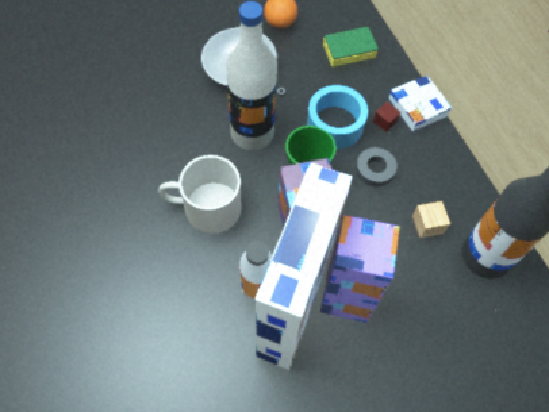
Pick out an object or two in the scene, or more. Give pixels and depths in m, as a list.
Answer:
- box (360, 268): 0.759 m
- bottle (252, 83): 0.890 m

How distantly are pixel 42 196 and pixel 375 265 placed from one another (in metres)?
0.569

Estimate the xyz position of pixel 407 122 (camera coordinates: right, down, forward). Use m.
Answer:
(0.231, -0.146, 1.086)

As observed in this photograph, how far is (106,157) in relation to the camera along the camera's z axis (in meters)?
1.047

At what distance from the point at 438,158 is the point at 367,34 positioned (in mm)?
271

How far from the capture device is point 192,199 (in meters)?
1.013

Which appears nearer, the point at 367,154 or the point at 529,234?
the point at 529,234

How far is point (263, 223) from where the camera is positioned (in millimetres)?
1003

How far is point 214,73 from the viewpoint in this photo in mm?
1112

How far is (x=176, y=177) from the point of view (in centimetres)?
103.4

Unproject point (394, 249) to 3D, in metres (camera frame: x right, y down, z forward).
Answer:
(0.145, 0.052, 0.770)

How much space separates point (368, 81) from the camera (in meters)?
1.128

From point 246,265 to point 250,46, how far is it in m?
0.301

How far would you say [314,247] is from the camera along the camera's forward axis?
2.257 ft

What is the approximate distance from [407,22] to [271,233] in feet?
5.581

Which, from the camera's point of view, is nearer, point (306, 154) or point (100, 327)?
point (100, 327)

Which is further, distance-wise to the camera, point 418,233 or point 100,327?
point 418,233

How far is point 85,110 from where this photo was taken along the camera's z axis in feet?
3.568
